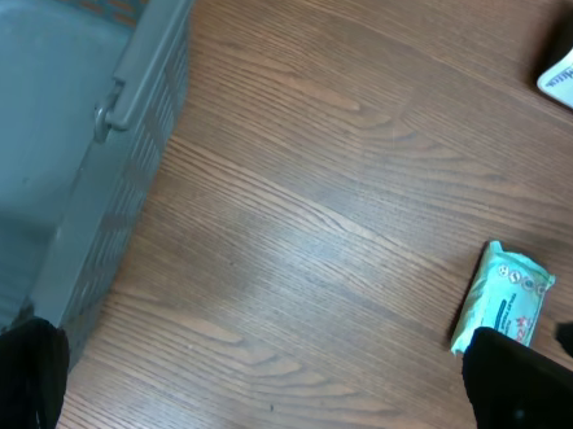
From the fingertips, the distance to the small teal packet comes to seventeen inches.
